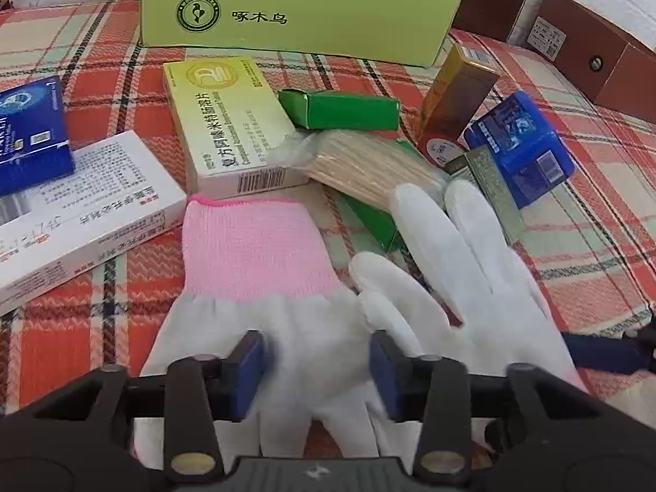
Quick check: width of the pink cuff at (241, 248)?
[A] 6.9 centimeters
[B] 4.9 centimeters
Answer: A
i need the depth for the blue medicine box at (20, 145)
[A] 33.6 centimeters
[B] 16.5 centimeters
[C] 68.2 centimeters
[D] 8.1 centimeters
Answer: B
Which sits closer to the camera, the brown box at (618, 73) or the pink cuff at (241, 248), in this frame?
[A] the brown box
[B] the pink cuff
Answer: B
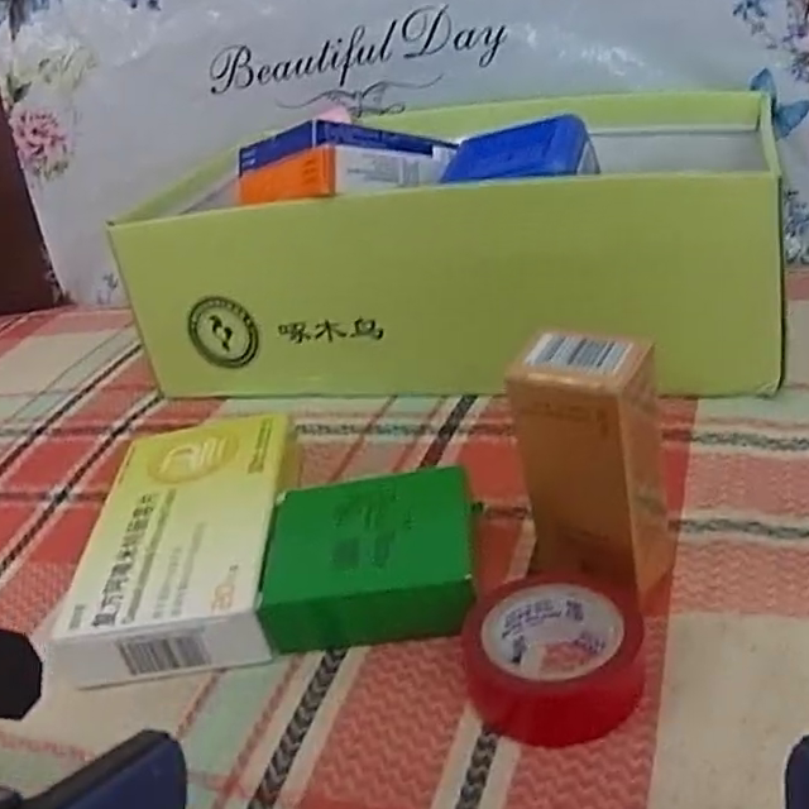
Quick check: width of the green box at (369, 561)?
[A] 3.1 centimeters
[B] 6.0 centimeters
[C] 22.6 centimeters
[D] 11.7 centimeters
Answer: B
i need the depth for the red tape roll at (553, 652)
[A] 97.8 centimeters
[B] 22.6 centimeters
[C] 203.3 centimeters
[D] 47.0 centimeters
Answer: B
